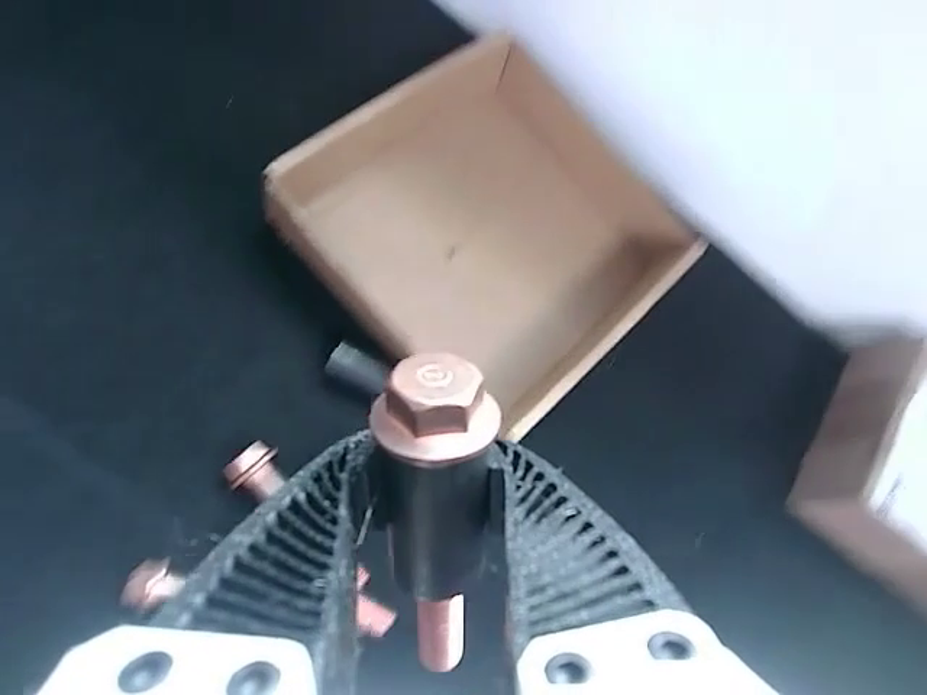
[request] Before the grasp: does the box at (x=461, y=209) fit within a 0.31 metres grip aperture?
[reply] Yes.
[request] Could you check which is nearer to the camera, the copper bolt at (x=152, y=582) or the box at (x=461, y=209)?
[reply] copper bolt
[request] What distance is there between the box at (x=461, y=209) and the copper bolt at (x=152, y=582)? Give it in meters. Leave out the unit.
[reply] 0.224
